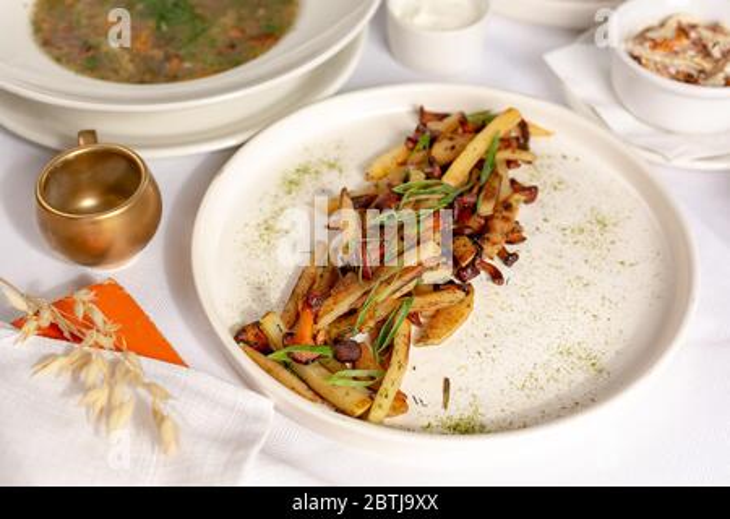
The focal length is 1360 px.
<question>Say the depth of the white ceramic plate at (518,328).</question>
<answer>700 millimetres</answer>
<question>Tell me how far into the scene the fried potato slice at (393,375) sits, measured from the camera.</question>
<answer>660 millimetres</answer>
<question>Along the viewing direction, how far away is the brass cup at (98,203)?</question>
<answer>734 millimetres</answer>
